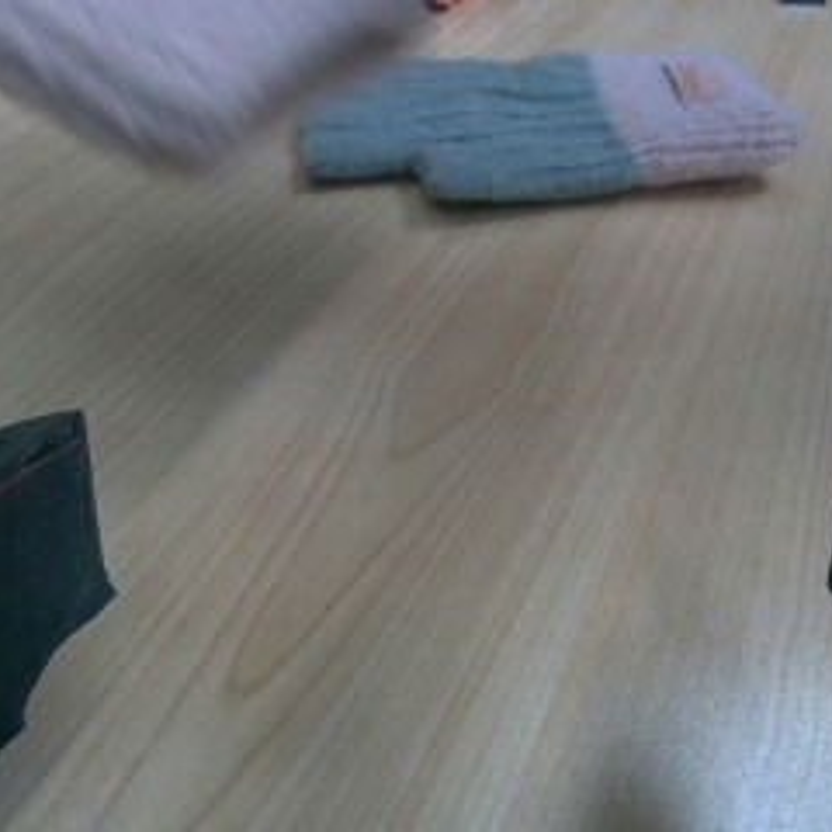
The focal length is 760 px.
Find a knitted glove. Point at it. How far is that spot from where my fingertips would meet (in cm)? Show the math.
Where the fingertips would meet: pixel (459, 466), depth: about 11.4 cm
Knitted glove: pixel (556, 130), depth: about 24.2 cm
Forward = object depth - fingertip depth = 24.2 - 11.4 = 12.8 cm
Right of the fingertips: about 4.2 cm
Down from the fingertips: about -10.0 cm
Total distance = sqrt(forward^2 + right^2 + down^2) = sqrt(12.8^2 + 4.2^2 + (-10.0)^2) = 16.8 cm
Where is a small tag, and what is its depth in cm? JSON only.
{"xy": [695, 84], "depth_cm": 25.1}
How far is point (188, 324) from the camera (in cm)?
19.3
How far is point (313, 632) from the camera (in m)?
0.13
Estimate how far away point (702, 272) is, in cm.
21.1
